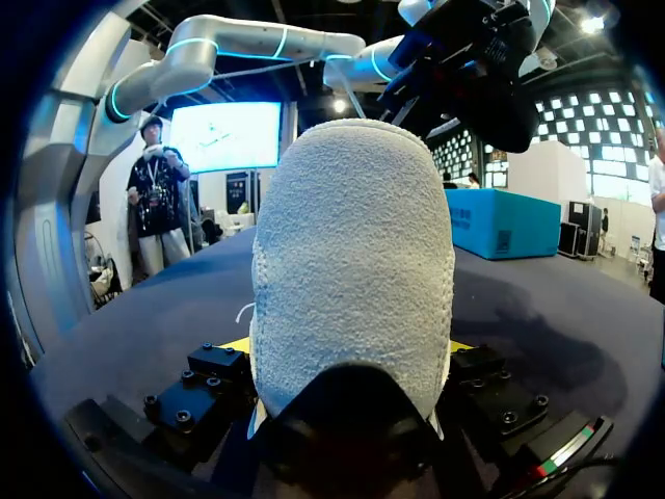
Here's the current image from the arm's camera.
The point at column 163, row 297 is at a depth of 208 mm.
Relative to the camera, the point at column 180, row 271 sits at a depth of 306 mm.
The point at column 258, row 131 has a depth from the camera of 1586 mm.
Relative to the camera, the point at column 239, row 140 sits at a depth of 1543 mm.
From the lens, the point at column 237, row 143 is about 1545 mm away.
Seen from the camera, the point at column 201, row 336 lies at a depth of 151 mm.
From where the picture was taken, the point at column 317, row 268 is about 55 mm away.
Measured point to point, the point at column 180, row 271 and the point at column 201, row 336 are 233 mm apart.
